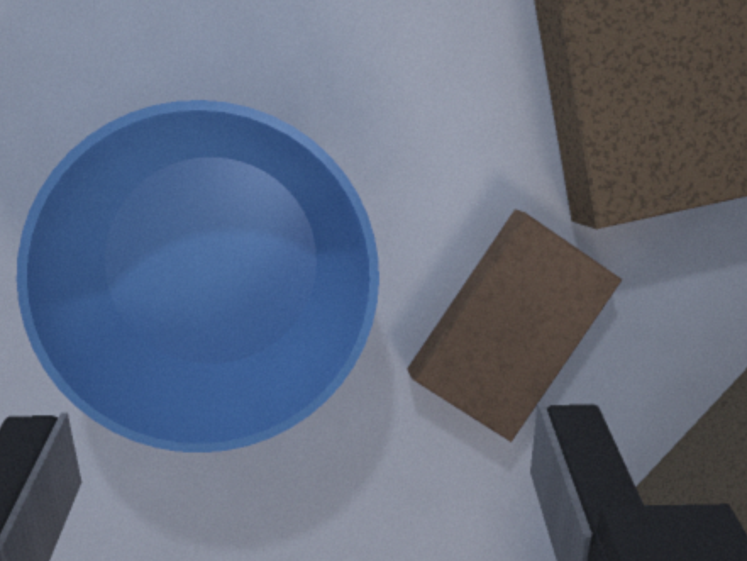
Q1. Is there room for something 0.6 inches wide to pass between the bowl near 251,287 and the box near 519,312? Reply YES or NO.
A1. YES

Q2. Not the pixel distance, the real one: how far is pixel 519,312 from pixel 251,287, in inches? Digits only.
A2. 3.0

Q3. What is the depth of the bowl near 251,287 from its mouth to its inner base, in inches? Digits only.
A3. 1.1

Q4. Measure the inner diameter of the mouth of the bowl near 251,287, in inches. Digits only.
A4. 3.3

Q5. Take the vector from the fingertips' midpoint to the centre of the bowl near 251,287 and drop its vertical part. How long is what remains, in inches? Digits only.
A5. 1.5

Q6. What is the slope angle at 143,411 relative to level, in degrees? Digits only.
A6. 75

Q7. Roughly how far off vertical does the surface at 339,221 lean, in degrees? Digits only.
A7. 28

